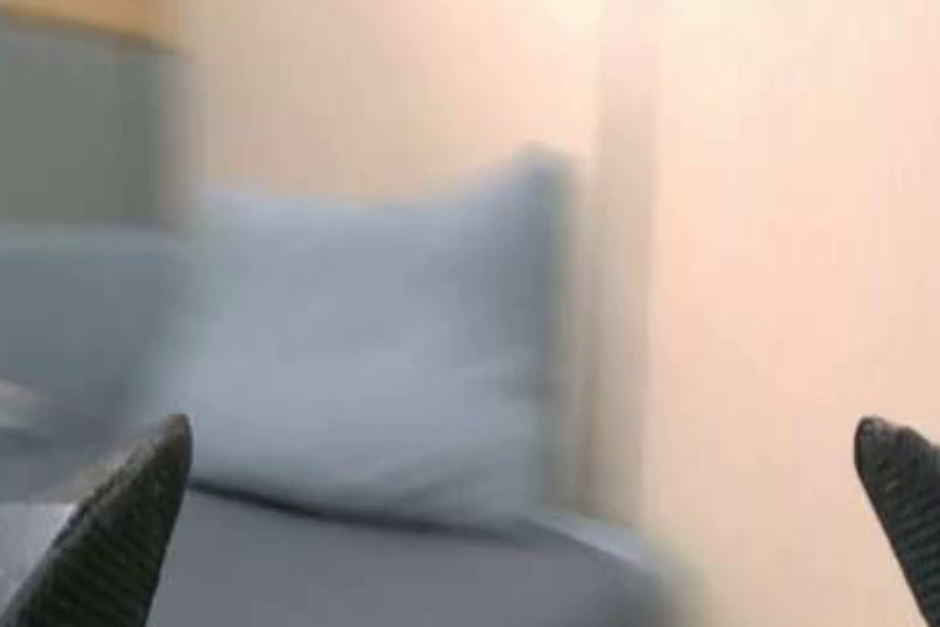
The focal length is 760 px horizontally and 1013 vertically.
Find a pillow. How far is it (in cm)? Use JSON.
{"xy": [357, 358], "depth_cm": 102.8}
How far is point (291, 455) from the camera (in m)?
0.995
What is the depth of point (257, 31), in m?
1.489
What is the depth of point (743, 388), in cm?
90.5
